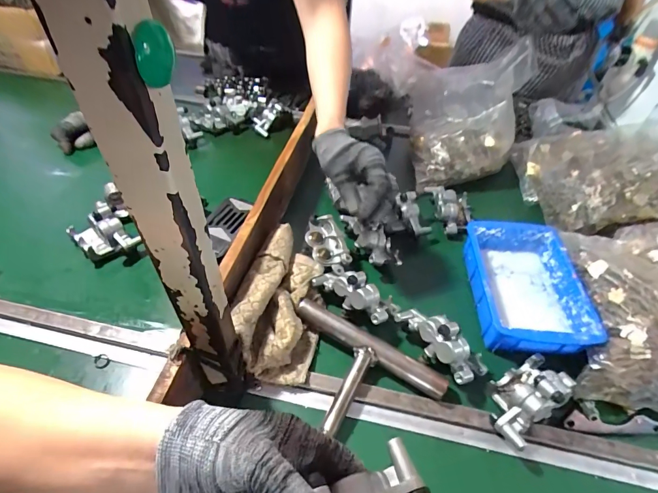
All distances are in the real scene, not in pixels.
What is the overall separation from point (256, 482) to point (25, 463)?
0.16 metres

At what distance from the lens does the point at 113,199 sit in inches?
24.87

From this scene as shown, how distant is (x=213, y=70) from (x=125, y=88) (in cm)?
106.1

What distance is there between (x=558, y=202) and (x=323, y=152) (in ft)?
1.37

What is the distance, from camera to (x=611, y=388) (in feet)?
1.47

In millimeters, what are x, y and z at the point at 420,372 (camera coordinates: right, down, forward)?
(111, 153, 453)

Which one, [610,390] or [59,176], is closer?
[610,390]

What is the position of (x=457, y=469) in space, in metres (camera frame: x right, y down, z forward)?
(0.141, 0.246, 0.410)

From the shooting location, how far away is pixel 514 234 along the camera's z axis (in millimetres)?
589

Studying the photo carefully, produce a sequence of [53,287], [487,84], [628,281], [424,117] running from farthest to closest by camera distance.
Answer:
[424,117] → [487,84] → [53,287] → [628,281]

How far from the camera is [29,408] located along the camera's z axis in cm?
25.7

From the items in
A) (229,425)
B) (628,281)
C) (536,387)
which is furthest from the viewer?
(628,281)

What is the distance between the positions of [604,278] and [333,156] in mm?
397

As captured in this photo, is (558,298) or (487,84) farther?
(487,84)

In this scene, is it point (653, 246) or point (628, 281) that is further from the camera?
point (653, 246)

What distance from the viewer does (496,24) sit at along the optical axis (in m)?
0.93

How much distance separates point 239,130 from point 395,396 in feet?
2.19

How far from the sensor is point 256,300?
17.70 inches

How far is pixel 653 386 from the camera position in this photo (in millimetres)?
426

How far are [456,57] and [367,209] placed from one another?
0.75 metres

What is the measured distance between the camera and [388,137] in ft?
2.74

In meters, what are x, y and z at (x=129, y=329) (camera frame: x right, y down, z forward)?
(-0.263, 0.110, 0.490)

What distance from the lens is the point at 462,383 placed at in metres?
0.44
